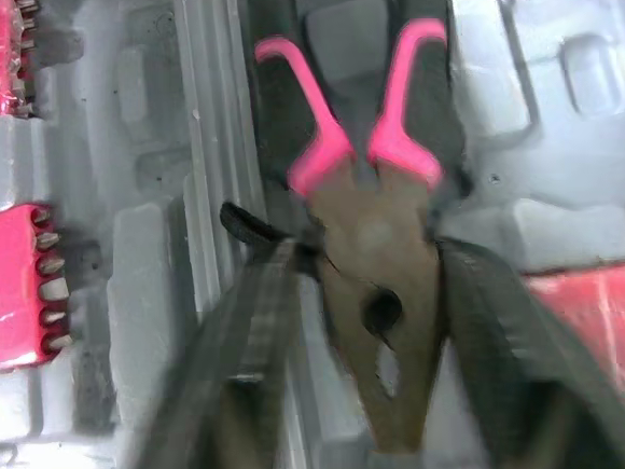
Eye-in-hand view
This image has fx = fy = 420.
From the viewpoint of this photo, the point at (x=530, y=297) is 7.1 cm away.
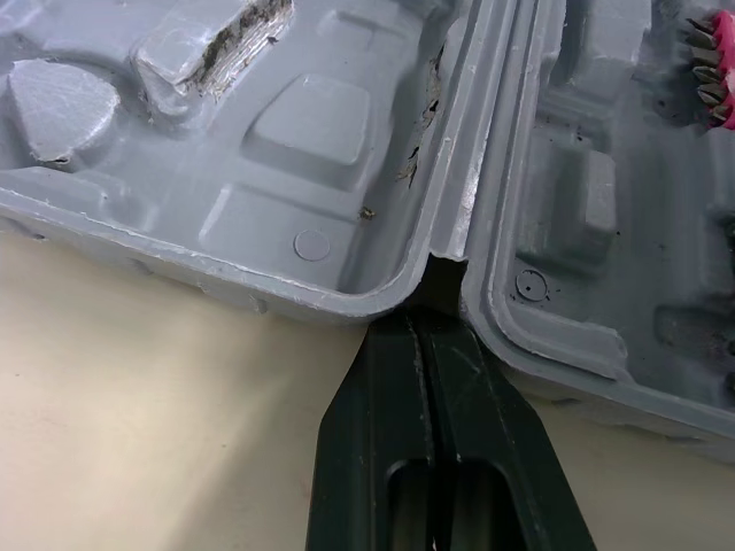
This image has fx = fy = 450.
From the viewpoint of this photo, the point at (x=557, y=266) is 10.4 cm away.
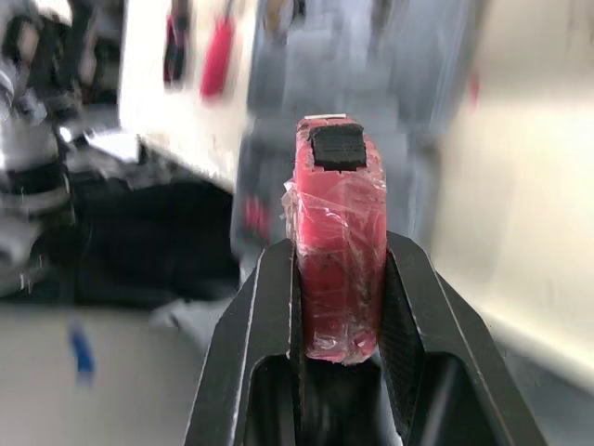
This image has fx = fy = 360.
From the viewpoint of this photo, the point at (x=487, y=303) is 18.9 cm away.
